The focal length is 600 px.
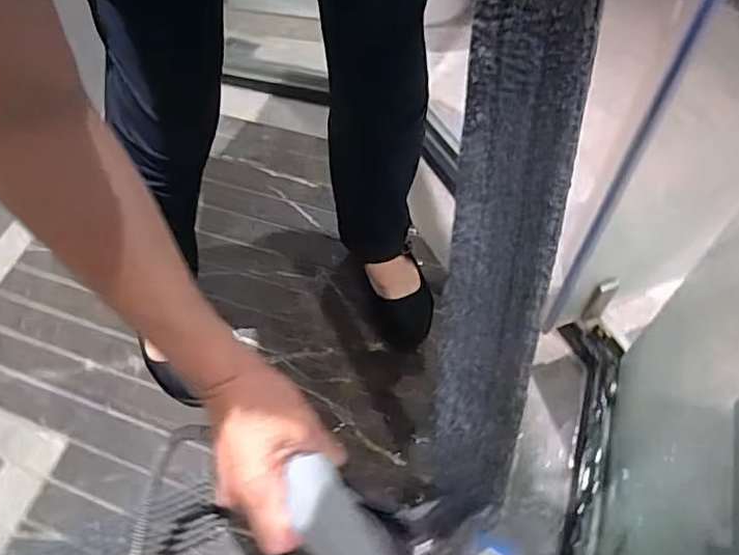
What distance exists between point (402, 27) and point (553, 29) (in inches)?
7.47

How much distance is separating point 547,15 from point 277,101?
86.5 cm

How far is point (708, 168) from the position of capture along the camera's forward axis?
1366mm

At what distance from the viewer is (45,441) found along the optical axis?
0.818 m

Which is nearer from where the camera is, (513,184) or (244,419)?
(244,419)

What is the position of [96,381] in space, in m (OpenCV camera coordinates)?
(-0.408, 0.154, 0.862)

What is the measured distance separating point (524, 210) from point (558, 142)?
6.6 centimetres

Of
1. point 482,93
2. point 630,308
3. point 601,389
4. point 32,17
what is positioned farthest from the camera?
point 630,308

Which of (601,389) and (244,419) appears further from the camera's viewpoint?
(601,389)

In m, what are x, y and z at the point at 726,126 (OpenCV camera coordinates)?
(0.752, -0.326, 1.363)

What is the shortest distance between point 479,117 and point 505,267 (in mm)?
132

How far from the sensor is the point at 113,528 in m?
0.743

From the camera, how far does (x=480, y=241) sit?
55.9cm

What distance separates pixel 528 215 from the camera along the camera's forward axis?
19.99 inches

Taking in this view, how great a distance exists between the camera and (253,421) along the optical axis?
38.4 centimetres

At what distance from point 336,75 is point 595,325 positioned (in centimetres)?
51.5

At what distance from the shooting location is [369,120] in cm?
66.7

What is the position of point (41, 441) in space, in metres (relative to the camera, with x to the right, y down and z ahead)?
(-0.468, 0.233, 0.818)

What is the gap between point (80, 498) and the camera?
2.533ft

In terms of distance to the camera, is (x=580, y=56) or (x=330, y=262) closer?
(x=580, y=56)

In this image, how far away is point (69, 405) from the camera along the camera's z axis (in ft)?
2.775

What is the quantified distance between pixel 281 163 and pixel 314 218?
0.555ft

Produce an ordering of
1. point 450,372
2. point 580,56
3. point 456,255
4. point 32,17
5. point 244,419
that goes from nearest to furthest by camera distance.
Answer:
point 32,17
point 244,419
point 580,56
point 456,255
point 450,372
